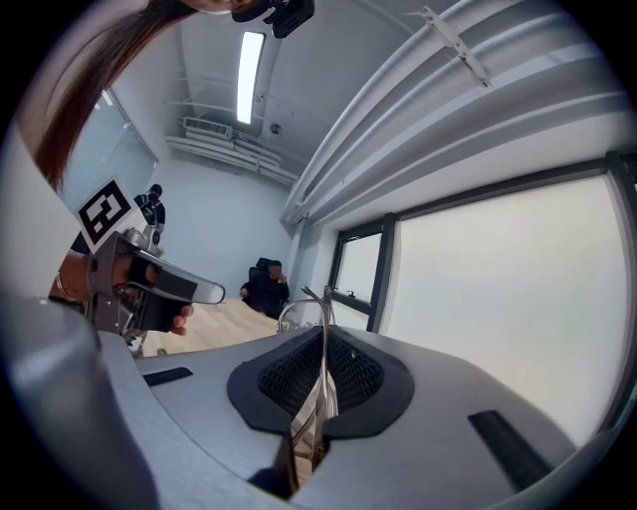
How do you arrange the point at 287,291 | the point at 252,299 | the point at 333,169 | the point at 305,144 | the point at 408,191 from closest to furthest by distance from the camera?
the point at 408,191 < the point at 333,169 < the point at 252,299 < the point at 287,291 < the point at 305,144

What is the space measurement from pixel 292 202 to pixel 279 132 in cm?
109.3

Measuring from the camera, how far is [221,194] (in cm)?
239.5

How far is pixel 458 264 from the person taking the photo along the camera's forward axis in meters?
0.739

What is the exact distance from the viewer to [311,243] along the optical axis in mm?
2339

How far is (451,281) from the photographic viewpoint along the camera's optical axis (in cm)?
75.6

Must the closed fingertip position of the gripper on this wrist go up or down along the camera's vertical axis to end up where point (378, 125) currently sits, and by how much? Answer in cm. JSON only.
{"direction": "up", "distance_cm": 80.3}

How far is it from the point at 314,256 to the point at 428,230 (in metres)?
1.434

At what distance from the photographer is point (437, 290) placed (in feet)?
2.706

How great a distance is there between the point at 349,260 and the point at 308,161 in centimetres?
204.0

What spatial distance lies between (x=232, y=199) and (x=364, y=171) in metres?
2.444

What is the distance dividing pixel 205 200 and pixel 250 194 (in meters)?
0.851

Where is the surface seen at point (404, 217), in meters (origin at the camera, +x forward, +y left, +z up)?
(1.198, -0.708, 0.307)

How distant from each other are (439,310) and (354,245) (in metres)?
1.178

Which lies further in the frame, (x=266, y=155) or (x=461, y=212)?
(x=266, y=155)

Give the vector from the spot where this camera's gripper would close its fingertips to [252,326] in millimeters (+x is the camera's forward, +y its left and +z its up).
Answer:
(629, 381, -349)

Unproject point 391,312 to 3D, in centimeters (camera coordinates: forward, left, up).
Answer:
(110.6, -55.2, -47.7)

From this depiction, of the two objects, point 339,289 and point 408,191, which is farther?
point 339,289

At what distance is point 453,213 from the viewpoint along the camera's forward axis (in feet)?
2.705

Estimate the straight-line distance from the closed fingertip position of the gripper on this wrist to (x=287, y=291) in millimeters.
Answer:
2102

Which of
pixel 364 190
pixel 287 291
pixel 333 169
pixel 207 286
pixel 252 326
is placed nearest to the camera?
pixel 207 286

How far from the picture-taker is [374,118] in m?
0.706

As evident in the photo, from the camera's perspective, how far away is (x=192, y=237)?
2.156 meters

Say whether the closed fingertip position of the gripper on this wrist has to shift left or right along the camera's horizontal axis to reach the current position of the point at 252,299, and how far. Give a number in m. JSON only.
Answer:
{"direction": "left", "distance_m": 0.931}

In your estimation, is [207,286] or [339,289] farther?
[339,289]

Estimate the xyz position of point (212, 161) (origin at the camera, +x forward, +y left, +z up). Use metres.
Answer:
(2.321, 2.191, 1.809)

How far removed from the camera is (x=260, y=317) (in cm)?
91.4
